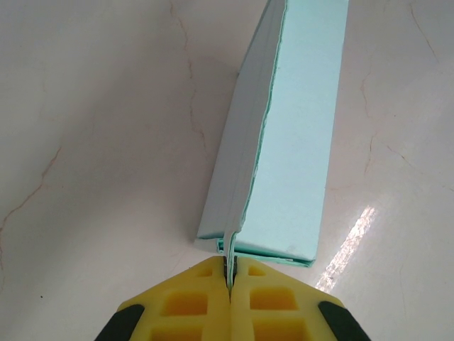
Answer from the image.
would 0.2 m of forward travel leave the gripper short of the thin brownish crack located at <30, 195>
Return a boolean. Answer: False
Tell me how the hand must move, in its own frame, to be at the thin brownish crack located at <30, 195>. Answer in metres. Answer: 0.143 m to the left / 0.030 m down / 0.100 m forward.
